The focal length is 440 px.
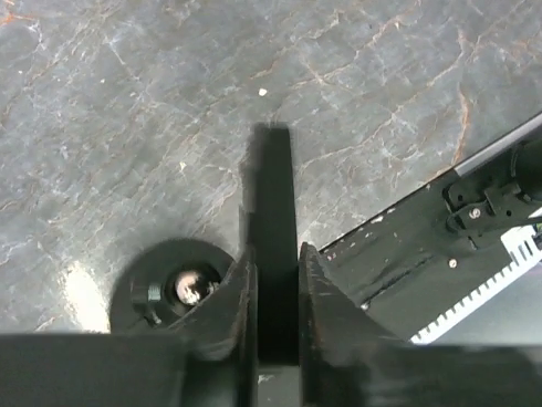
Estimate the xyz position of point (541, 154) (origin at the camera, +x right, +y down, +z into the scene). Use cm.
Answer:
(24.6, -4.5, 38.2)

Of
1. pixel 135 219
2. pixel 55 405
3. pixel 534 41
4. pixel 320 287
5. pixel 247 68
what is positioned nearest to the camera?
pixel 55 405

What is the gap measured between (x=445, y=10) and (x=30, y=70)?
0.394 meters

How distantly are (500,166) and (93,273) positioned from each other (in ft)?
1.272

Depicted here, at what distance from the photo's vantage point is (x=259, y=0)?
15.72 inches

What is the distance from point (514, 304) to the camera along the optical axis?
0.420 metres

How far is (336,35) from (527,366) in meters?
0.419

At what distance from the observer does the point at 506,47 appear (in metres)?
0.448

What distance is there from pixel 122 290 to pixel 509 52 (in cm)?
45.0

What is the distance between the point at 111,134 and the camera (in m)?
0.364

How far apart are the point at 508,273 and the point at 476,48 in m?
0.234

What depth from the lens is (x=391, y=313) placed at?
39.4 cm

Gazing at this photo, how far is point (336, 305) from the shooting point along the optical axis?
0.092 m

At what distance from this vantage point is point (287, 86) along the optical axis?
1.303 feet

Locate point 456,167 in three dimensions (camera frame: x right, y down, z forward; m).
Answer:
(0.185, -0.036, 0.424)

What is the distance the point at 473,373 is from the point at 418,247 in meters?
0.395

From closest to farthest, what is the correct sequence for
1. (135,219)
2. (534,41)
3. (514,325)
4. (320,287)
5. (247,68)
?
(320,287) → (135,219) → (247,68) → (514,325) → (534,41)

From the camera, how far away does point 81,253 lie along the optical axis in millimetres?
351

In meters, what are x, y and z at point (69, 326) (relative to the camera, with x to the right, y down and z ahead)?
(-0.159, 0.097, 0.345)

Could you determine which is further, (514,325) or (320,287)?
(514,325)

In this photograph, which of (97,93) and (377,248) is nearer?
(97,93)

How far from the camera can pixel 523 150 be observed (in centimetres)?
40.7
